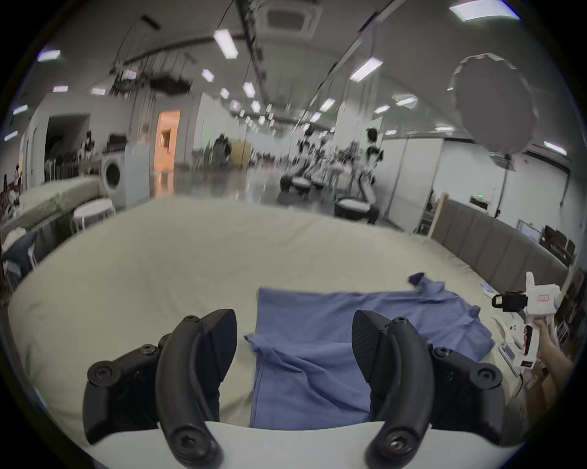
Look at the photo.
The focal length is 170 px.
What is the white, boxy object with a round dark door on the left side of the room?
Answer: It appears to be a front-loading washing machine.
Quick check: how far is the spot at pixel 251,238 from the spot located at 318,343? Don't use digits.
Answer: forty centimetres
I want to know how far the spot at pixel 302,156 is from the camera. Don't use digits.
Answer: three hundred sixty-three centimetres
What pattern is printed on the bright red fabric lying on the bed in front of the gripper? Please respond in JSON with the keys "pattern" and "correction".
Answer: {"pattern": null, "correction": "The fabric is not bright red; it is a plain greyish blue with no visible printed pattern."}
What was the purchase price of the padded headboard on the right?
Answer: Cannot be determined from the photo.
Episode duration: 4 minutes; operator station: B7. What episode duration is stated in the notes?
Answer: The stated episode duration is 4 minutes.
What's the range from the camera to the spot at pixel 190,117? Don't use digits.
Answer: four hundred ninety-five centimetres
